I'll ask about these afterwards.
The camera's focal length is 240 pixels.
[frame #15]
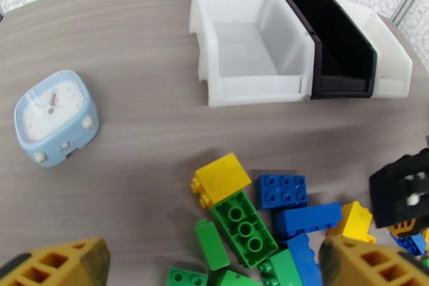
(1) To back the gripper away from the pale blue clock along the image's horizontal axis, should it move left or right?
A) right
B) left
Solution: A
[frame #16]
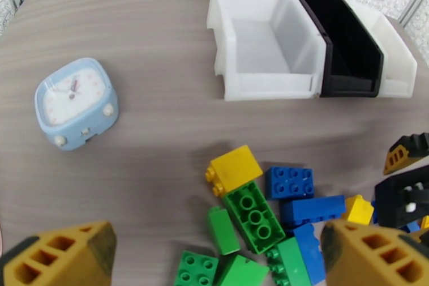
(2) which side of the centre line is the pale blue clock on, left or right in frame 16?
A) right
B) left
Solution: B
